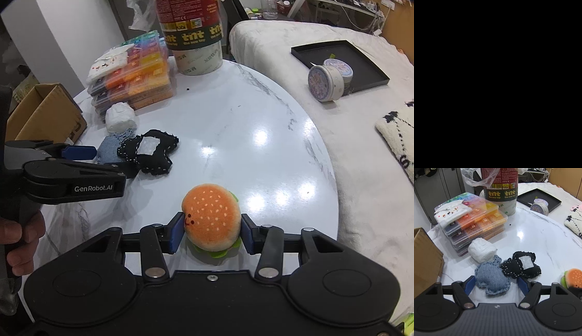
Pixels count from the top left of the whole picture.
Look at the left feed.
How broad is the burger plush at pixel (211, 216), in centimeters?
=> 3.9 centimeters
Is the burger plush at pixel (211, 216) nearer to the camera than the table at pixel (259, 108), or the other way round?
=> the burger plush
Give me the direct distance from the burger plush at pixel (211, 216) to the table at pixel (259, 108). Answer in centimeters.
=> 17.4 centimeters
